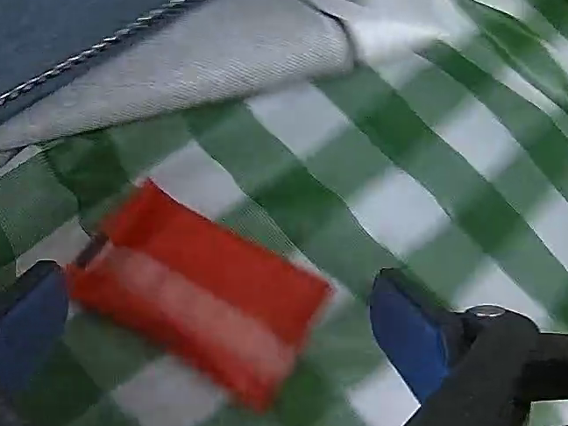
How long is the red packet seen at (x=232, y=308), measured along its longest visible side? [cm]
8.0 centimeters
